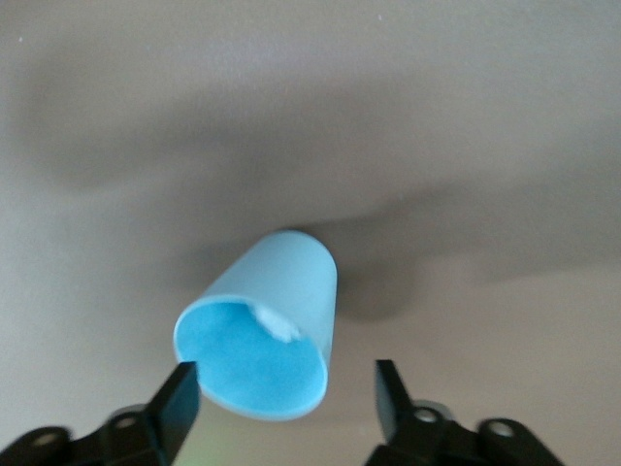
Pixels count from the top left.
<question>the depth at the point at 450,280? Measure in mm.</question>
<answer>226 mm</answer>
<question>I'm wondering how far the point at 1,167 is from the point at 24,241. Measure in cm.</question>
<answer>5.7 cm</answer>
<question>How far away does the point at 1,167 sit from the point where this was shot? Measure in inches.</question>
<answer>9.8 in</answer>
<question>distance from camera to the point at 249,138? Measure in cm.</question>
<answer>20.7 cm</answer>
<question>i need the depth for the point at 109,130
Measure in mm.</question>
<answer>222 mm</answer>
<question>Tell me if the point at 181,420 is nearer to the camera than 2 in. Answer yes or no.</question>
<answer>No</answer>
